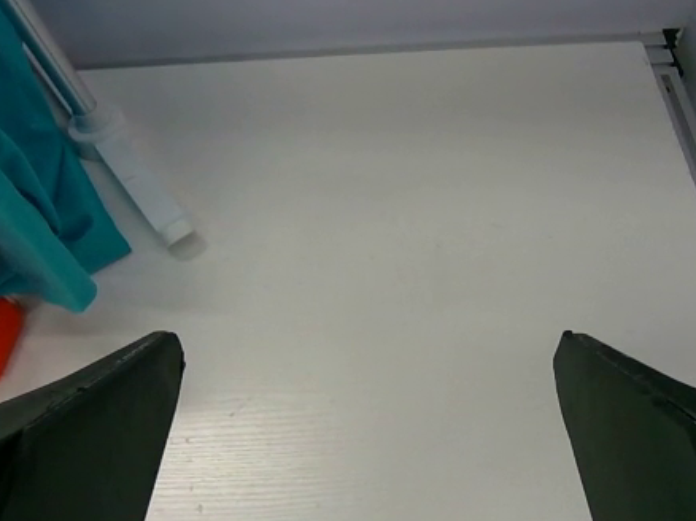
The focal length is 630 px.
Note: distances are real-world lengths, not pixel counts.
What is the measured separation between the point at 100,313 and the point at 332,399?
0.704 feet

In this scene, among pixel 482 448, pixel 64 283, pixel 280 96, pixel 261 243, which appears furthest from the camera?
pixel 280 96

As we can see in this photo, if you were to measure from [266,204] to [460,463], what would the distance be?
11.32 inches

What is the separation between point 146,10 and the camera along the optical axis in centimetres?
68.7

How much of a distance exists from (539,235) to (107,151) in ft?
1.358

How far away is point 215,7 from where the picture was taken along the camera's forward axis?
2.235 ft

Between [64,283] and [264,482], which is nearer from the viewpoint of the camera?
[64,283]

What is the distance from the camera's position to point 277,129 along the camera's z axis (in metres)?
0.635

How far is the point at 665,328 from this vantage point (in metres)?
0.470

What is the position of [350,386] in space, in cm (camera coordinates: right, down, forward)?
(0.2, 9.4, 46.9)

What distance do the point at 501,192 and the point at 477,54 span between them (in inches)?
7.71

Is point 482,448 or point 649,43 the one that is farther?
point 649,43

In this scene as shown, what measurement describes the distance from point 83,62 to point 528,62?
515 millimetres

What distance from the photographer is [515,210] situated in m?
0.547

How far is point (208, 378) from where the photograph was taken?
48.5 centimetres

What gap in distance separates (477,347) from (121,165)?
14.64 inches

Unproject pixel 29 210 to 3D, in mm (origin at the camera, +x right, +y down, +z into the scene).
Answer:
(-190, -30, 377)

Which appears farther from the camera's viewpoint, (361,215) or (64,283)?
(361,215)

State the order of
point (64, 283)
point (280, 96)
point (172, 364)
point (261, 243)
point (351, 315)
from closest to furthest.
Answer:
point (172, 364)
point (64, 283)
point (351, 315)
point (261, 243)
point (280, 96)

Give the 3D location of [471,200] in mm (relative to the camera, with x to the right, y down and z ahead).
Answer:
(110, -53, 558)

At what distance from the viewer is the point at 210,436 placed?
18.06 inches

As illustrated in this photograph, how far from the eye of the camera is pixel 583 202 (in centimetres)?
54.4

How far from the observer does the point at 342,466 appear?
43.6 cm
